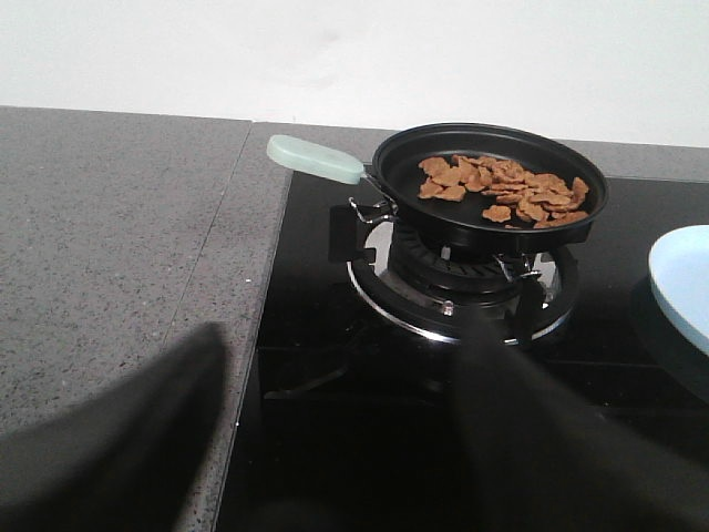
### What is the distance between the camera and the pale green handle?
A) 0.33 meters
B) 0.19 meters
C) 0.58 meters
A)

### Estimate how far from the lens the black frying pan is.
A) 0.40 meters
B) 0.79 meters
A)

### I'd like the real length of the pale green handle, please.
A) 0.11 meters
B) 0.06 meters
B)

